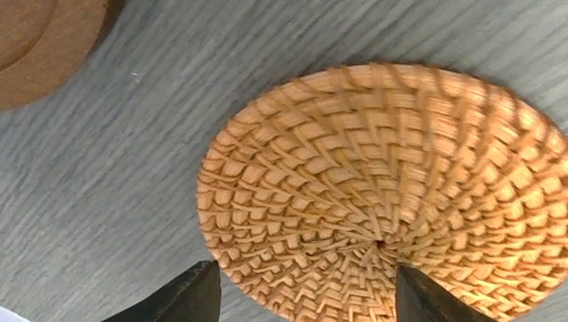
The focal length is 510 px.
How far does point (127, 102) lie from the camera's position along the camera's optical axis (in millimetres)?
134

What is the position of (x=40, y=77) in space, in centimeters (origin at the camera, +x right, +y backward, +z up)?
(-5.6, -12.3, 1.9)

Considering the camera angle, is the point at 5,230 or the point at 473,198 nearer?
the point at 473,198

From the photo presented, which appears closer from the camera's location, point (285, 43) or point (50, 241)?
point (285, 43)

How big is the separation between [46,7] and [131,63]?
2.2cm

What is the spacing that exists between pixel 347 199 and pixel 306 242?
0.83 inches

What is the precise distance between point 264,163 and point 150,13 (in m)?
0.043

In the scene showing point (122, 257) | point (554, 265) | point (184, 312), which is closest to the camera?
point (184, 312)

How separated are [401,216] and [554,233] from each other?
0.132ft

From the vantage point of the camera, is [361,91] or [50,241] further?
[50,241]

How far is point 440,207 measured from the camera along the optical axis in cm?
12.9

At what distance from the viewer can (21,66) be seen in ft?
0.398

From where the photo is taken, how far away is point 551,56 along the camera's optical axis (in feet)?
0.346

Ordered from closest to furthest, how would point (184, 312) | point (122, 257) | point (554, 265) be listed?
1. point (184, 312)
2. point (554, 265)
3. point (122, 257)

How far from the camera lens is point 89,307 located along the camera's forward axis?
20.2 centimetres

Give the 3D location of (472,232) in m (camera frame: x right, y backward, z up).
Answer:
(0.051, -0.132, -0.019)

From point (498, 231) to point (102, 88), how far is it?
10.9 centimetres

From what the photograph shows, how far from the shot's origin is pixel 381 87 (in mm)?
112

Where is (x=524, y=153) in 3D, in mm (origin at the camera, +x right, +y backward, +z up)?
(56, -115, 2)

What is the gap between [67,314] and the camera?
0.209 metres

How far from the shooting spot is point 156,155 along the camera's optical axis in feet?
0.472

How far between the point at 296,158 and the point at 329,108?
0.67 inches

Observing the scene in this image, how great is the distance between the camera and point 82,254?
0.180m
